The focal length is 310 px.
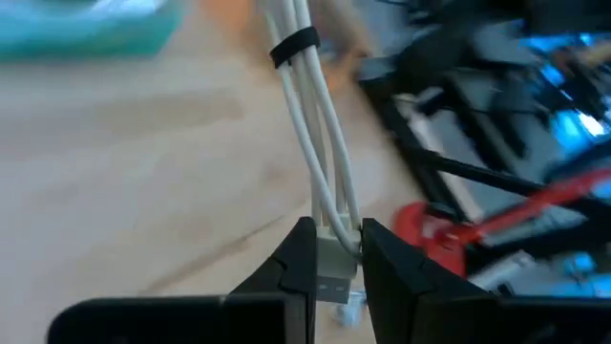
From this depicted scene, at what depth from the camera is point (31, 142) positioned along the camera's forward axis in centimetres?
26.3

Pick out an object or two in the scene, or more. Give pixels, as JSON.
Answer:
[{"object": "white USB cable", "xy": [320, 182]}]

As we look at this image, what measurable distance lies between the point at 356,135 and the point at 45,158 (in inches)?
16.65

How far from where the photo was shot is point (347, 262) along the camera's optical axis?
0.103 m

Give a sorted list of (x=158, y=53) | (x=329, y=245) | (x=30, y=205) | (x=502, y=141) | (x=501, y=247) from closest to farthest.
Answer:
1. (x=329, y=245)
2. (x=30, y=205)
3. (x=158, y=53)
4. (x=501, y=247)
5. (x=502, y=141)

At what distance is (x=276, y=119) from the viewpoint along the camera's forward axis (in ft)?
1.461

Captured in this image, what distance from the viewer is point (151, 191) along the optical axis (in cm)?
30.4

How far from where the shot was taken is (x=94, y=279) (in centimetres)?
24.9

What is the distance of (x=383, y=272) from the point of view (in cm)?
7.4

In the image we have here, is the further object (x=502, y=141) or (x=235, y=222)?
(x=502, y=141)

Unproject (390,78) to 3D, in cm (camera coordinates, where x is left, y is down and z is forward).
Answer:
(-15.7, -18.3, 58.6)

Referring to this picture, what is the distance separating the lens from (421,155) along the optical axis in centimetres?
57.0

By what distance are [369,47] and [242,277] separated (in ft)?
1.904

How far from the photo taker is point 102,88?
0.319m

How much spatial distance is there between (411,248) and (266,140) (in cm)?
35.5

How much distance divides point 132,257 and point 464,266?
50.2 cm

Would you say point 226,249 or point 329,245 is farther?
point 226,249

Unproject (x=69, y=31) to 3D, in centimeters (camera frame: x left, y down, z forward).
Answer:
(22.4, -13.5, 28.7)
